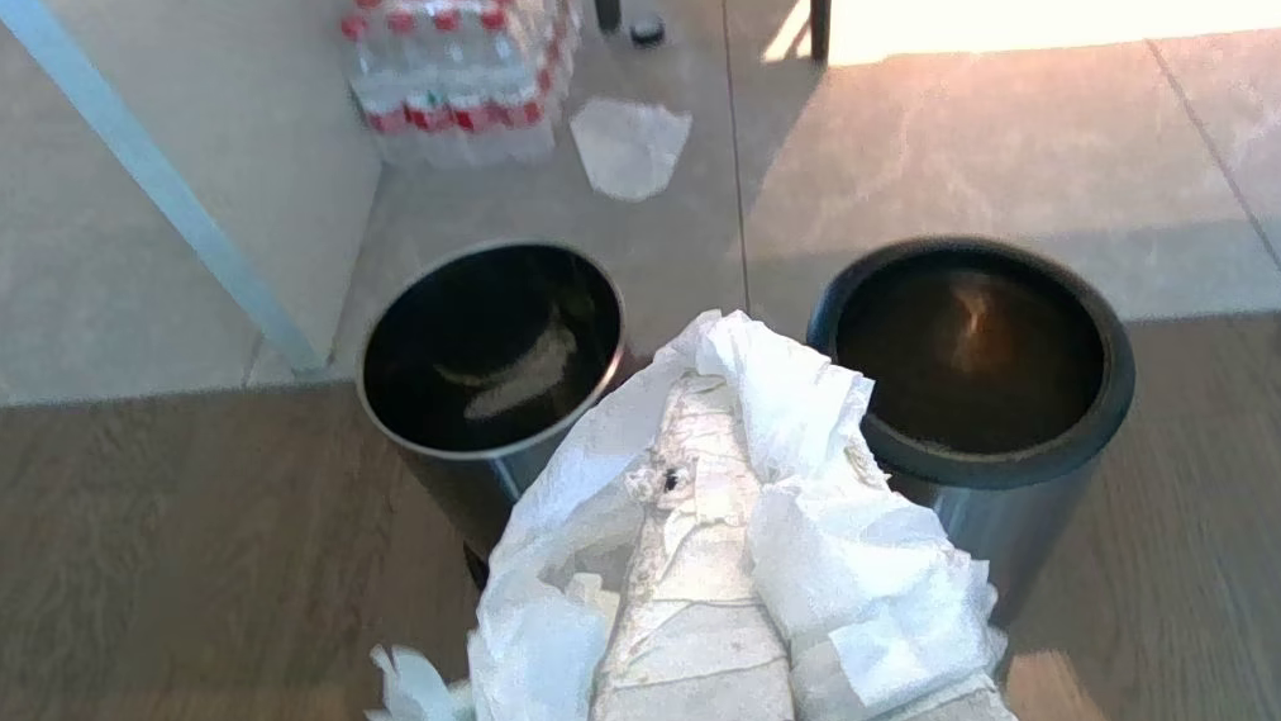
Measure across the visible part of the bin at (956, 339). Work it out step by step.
True size ≈ 21.1 cm
Opposite edges: (885, 247), (1078, 496)
Apparent size = √((1078 - 885)² + (496 - 247)²) = 315 px
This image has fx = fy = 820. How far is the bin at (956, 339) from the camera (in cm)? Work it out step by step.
Distance from the camera = focal length · true size / apparent size = 820 · 21.1 / 315 = 54.9 cm
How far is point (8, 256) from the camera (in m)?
1.152
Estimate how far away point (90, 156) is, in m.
1.263
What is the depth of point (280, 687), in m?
0.767
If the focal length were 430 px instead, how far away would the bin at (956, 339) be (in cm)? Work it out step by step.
Distance from the camera = focal length · true size / apparent size = 430 · 21.1 / 315 = 28.8 cm
